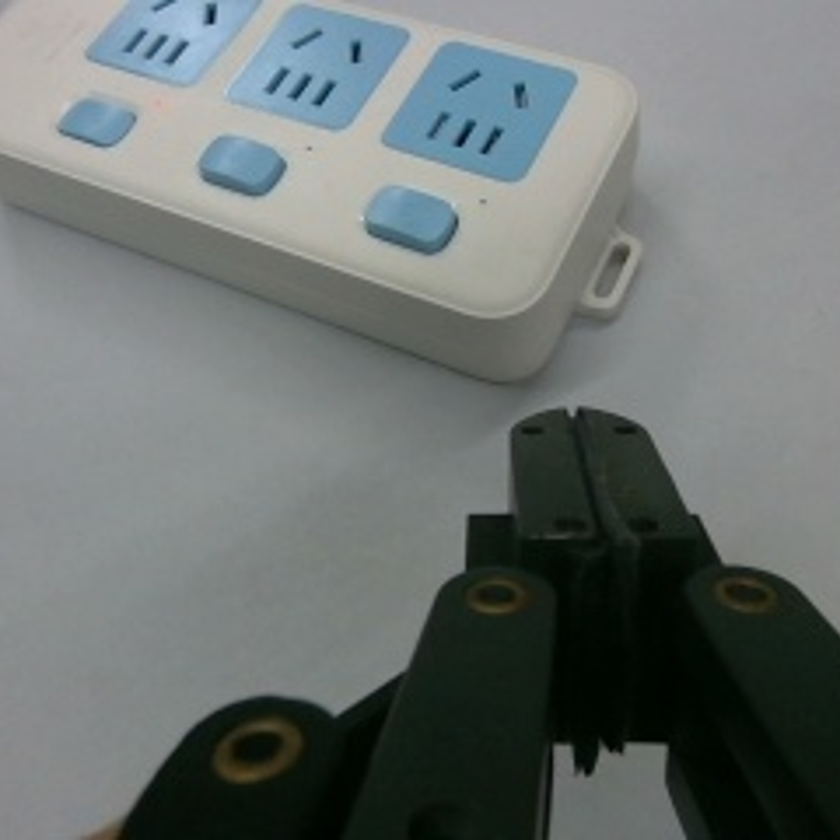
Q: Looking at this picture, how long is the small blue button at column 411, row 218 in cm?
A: 1.8
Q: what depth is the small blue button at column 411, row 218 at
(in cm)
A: 15.2
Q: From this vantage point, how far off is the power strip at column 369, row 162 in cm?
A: 16.2
